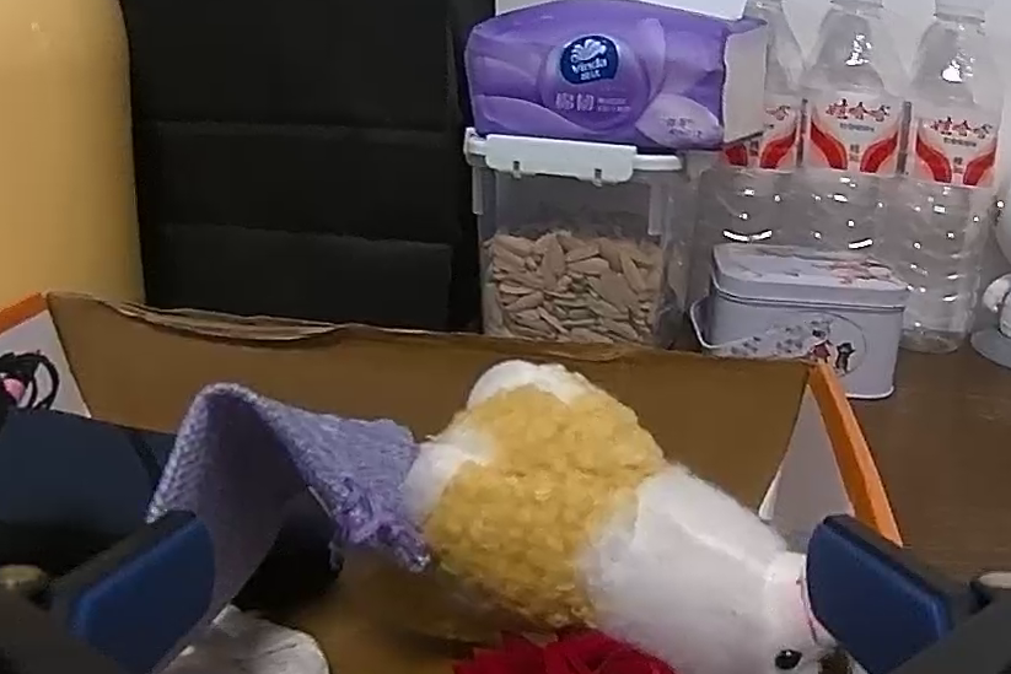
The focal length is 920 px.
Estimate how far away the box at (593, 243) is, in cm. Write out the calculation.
Actual size ≈ 11.0 cm
Endpoints: (480, 232), (688, 253)
Size in the image = √((688 - 480)² + (253 - 232)²) = 209 px
Distance from the camera = focal length × actual size / size in the image = 920 × 11.0 / 209 = 48.4 cm
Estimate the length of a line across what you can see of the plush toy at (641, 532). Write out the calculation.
Actual size ≈ 4.5 cm
Endpoints: (577, 626), (685, 469)
Size in the image = √((685 - 577)² + (626 - 469)²) = 191 px
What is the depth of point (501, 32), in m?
0.45
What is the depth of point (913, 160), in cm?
50.4
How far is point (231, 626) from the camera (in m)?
0.25
